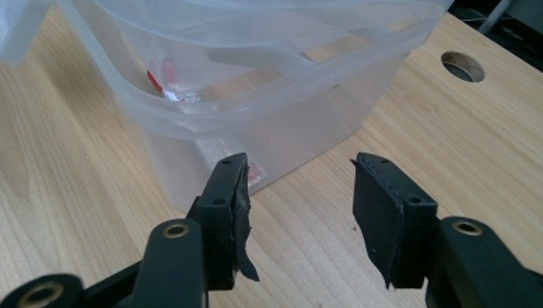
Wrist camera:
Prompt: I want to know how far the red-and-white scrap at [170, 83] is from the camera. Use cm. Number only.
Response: 23.8

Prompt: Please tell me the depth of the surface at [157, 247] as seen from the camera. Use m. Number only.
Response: 0.063

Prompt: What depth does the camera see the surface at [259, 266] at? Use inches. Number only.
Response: 7.1

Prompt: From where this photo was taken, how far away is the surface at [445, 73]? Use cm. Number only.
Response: 31.5

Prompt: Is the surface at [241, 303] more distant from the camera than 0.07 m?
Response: yes

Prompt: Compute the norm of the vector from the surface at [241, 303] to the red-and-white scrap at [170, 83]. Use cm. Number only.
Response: 16.7

